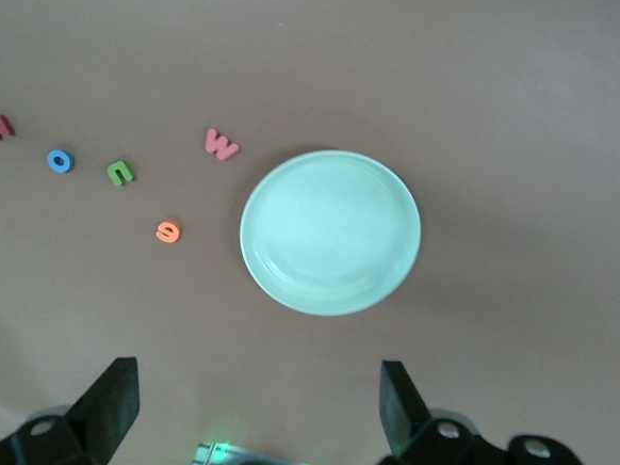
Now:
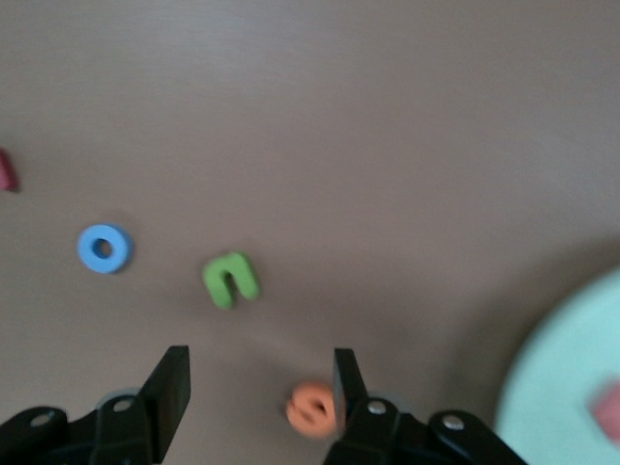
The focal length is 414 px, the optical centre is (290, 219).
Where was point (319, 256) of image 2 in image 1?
[160, 160]
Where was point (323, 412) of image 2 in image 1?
[171, 231]
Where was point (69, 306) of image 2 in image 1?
[49, 189]
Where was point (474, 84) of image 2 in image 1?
[220, 74]
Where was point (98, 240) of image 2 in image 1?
[56, 157]
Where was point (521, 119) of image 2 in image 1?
[245, 90]
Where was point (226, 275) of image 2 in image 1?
[117, 171]
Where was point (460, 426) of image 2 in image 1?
on the gripper
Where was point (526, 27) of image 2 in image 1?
[241, 44]
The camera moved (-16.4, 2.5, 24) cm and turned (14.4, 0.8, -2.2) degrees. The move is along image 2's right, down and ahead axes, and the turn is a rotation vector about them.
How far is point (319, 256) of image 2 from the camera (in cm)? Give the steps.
Match in image 1: (160, 160)
Lens distortion: small
Corrected for the turn = (160, 160) rotated by (-14.4, -0.8, 2.2) degrees = (155, 260)
Parallax in x = 155 - 319 = -164 px
Pixels from centre = 155 - 290 = -135 px
Depth = (focal length · move right - pixels from centre · move ahead) / parallax = (414 · (-16.4) - (-135) · 24) / (-164) = (-6789.6 - (-3240)) / (-164) = -3549.6 / (-164) = 21.6 cm
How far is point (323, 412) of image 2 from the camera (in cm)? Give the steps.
Match in image 1: (171, 231)
Lens distortion: small
Corrected for the turn = (171, 231) rotated by (-14.4, -0.8, 2.2) degrees = (157, 333)
Parallax in x = 157 - 323 = -166 px
Pixels from centre = 157 - 290 = -133 px
Depth = (focal length · move right - pixels from centre · move ahead) / parallax = (414 · (-16.4) - (-133) · 24) / (-166) = (-6789.6 - (-3192)) / (-166) = -3597.6 / (-166) = 21.7 cm
